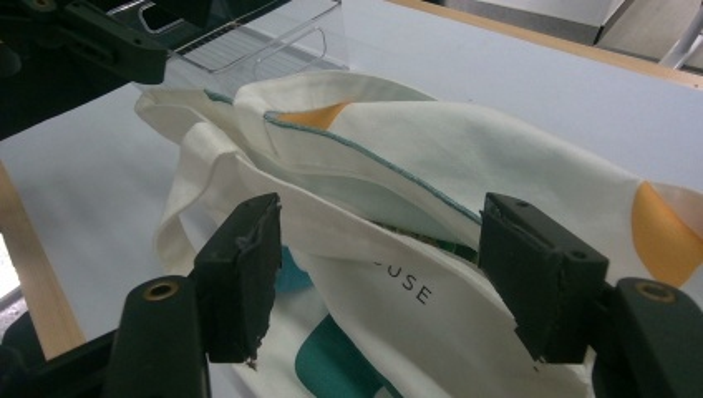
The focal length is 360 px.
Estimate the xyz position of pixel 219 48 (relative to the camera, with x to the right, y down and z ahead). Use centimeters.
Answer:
(-17.1, -19.9, 47.2)

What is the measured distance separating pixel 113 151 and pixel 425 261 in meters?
0.360

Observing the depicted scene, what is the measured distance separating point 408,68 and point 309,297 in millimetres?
285

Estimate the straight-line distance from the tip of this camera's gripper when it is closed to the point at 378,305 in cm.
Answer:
8.0

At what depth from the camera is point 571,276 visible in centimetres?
6.8

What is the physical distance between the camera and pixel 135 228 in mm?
302

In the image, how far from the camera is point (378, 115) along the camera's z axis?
0.829 feet

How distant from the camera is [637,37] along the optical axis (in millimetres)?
1427

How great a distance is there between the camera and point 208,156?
190mm

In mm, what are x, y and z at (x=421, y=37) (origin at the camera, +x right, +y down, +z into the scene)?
(89, -200, 441)

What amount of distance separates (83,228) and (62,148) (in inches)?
5.31

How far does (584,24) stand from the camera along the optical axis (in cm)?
144.2

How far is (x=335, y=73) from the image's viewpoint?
253 mm

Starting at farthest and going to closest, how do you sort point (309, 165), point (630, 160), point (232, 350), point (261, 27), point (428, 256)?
point (261, 27), point (630, 160), point (309, 165), point (428, 256), point (232, 350)

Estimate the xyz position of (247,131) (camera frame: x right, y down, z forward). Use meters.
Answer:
(-0.055, -0.036, 0.192)

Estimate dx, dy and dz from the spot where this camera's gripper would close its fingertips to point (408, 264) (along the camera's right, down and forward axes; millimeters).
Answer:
(17, 21, 49)

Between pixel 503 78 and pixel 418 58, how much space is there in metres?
0.097

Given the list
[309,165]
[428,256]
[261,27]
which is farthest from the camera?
[261,27]

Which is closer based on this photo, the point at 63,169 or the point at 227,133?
the point at 227,133

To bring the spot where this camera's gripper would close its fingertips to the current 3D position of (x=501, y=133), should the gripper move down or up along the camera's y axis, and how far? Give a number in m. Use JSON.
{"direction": "up", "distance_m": 0.050}

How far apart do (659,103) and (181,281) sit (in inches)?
16.15

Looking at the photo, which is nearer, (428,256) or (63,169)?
(428,256)

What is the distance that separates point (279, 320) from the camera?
0.738 feet

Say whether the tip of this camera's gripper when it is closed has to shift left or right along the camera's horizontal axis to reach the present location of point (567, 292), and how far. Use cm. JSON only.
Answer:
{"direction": "right", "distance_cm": 3.3}

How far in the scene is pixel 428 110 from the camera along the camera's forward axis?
23.9 cm

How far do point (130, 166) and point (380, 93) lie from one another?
260 mm
